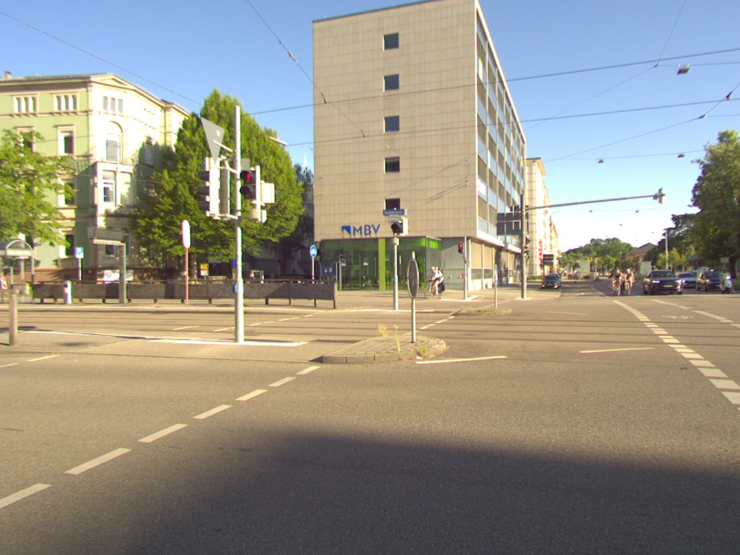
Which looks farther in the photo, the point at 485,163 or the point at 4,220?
the point at 485,163

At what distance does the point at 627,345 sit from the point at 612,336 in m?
1.68

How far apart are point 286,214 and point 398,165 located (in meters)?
9.82

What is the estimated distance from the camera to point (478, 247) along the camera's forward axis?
1875 inches

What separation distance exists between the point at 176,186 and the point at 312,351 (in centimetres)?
3246

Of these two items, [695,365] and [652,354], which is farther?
[652,354]

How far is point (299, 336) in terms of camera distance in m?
12.5

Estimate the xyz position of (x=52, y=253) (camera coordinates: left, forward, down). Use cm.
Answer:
(2458, 4217, -184)

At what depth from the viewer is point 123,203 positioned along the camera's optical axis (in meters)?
43.1

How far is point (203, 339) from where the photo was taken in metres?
11.2

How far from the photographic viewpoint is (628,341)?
10187 millimetres

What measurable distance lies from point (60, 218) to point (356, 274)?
22029mm

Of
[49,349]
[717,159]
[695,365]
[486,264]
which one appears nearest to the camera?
[695,365]

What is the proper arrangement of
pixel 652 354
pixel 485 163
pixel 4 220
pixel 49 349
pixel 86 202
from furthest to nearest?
1. pixel 485 163
2. pixel 86 202
3. pixel 4 220
4. pixel 49 349
5. pixel 652 354

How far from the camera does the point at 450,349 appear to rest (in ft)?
29.2

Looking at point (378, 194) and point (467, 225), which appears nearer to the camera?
point (467, 225)

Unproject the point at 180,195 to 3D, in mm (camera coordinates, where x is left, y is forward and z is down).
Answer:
(13061, 37258, -5492)

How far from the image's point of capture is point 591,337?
422 inches

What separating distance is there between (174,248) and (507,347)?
38.7 m

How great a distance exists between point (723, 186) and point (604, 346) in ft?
253

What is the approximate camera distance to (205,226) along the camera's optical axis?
127 ft

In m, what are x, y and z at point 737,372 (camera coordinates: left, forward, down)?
(-4.62, 6.58, 1.17)

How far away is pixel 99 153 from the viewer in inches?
1656
